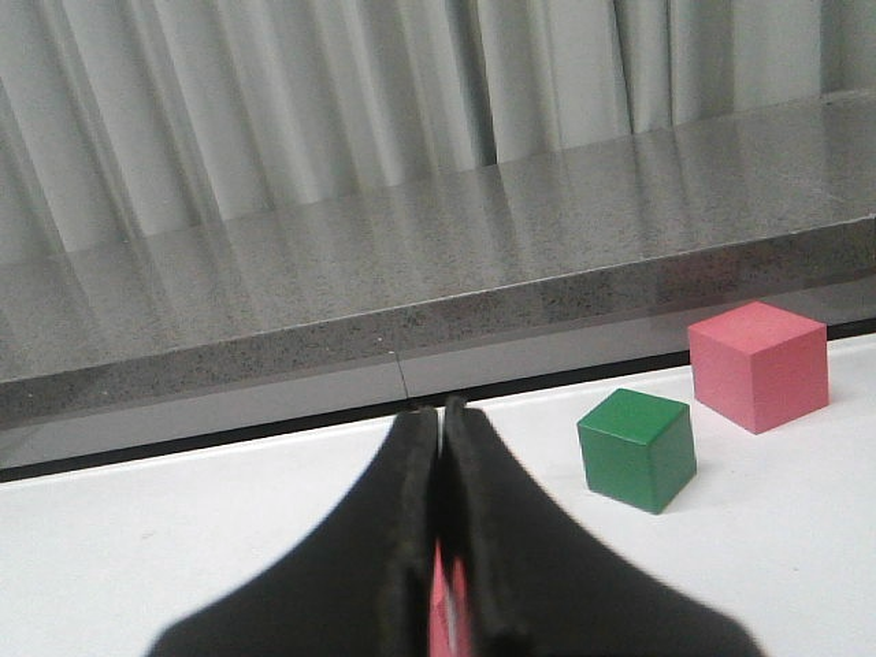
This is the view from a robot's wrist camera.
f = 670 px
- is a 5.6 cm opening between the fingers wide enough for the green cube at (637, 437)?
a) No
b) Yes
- a) No
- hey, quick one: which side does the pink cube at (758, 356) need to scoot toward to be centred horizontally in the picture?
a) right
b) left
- b) left
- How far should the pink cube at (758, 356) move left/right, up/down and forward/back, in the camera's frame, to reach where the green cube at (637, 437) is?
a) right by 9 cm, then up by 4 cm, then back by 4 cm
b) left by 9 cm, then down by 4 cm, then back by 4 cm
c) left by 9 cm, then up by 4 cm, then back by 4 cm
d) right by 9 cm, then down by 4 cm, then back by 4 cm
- b) left by 9 cm, then down by 4 cm, then back by 4 cm
